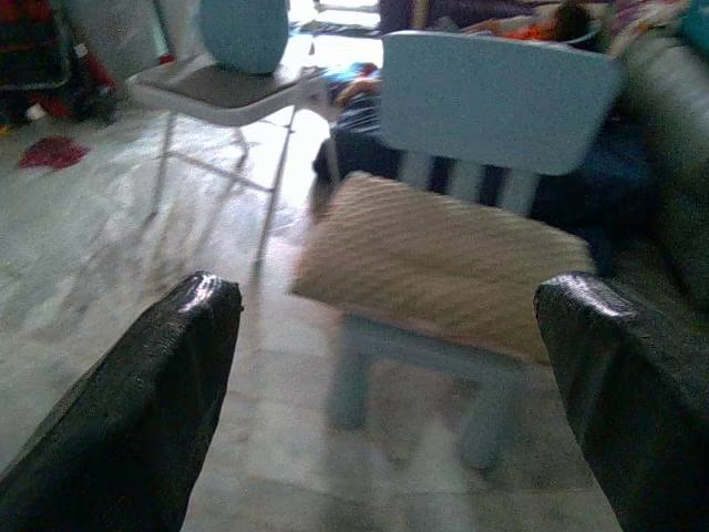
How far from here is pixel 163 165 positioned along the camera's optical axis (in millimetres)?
1299

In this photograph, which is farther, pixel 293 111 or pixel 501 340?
pixel 293 111

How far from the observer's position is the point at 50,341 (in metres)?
0.992

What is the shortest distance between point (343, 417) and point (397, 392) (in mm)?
131

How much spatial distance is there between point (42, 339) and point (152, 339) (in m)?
1.150

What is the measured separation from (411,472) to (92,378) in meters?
0.858

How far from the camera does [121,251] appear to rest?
1212 mm

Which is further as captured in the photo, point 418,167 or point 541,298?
point 418,167

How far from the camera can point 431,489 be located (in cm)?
80.8

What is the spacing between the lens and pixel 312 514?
773 millimetres

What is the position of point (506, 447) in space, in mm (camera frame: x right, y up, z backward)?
(290, -354, -862)

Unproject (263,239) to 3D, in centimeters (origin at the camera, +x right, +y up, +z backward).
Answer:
(-24.1, 5.8, -118.1)

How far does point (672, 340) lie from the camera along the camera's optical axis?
69 mm

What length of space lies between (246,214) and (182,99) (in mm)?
415

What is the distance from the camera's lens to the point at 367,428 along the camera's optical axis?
87.6cm

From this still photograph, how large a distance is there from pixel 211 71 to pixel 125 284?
57.2cm

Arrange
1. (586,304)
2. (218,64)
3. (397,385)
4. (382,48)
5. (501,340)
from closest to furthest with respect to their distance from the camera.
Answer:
(586,304), (501,340), (382,48), (397,385), (218,64)

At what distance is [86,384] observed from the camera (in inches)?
2.45

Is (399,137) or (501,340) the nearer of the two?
(501,340)

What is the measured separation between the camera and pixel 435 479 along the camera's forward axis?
0.820 metres

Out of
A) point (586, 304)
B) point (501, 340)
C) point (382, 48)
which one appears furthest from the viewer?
point (382, 48)

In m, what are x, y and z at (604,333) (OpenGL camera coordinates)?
(0.042, -0.012, -0.076)

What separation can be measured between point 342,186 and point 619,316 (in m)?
0.728
